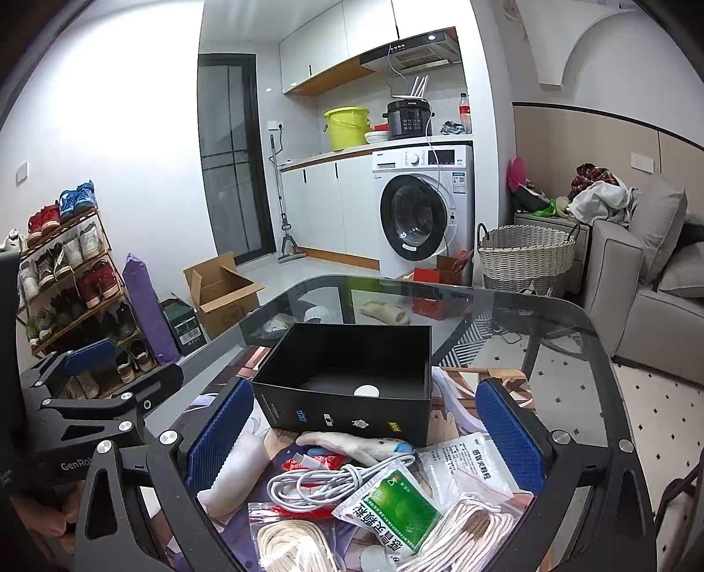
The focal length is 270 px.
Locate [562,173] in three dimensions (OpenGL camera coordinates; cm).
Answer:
(122.3, 81.3, -118.6)

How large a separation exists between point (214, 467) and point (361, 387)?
26.5cm

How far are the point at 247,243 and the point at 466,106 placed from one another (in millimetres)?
2062

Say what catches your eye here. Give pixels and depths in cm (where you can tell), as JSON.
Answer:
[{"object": "open black box", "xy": [352, 378], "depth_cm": 34.3}, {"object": "white sachet", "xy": [471, 466], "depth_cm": 21.0}, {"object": "coiled white cable", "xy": [325, 484]}, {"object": "green-and-white sachet", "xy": [391, 510], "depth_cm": 16.1}]

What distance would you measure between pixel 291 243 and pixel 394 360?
2.33 meters

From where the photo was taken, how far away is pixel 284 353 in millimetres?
309

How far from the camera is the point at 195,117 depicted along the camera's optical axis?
1.05 meters

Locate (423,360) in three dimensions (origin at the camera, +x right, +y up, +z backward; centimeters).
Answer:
(7.3, -6.9, -32.4)

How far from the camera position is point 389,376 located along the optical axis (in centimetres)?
33.7

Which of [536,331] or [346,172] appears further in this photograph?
[346,172]

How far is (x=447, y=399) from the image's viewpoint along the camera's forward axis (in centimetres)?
29.6

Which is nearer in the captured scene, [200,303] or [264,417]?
[264,417]

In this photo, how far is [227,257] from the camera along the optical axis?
4.718 ft

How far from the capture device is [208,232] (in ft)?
4.52

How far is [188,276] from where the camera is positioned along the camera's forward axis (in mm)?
1291

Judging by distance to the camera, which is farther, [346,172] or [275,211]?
[275,211]

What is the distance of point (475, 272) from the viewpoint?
54.41 inches

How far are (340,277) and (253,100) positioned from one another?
7.534 feet
